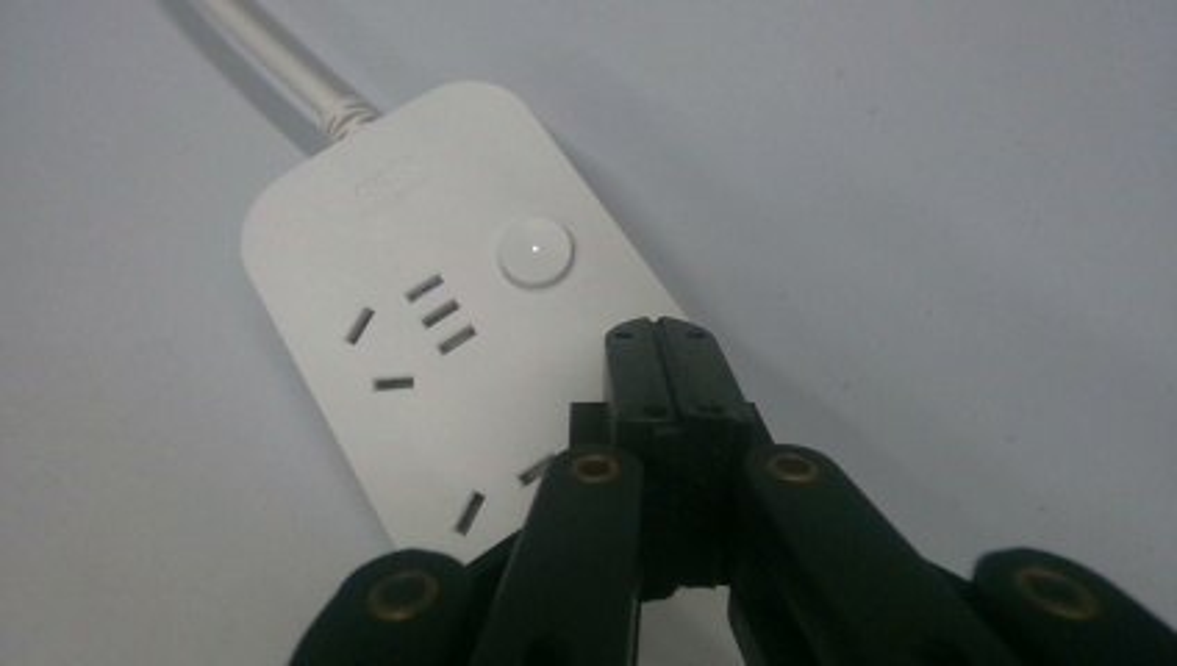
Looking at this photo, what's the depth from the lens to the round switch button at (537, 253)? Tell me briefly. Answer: 11.8 cm from the camera.
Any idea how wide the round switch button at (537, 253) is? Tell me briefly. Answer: Looks like 1.5 cm.
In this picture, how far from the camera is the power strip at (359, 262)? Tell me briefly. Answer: I'd estimate 12.0 cm.
